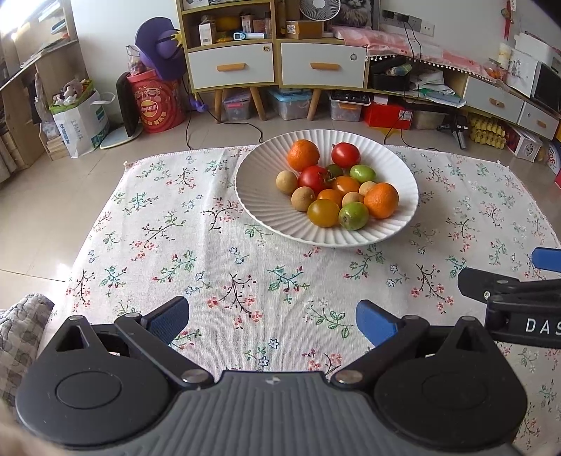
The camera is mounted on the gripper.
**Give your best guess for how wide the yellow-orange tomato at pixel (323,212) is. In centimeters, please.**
3.0

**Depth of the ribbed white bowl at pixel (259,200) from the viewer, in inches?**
10.8

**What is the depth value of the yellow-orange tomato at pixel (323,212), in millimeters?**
243

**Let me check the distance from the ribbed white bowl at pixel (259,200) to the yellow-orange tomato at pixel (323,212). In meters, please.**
0.071

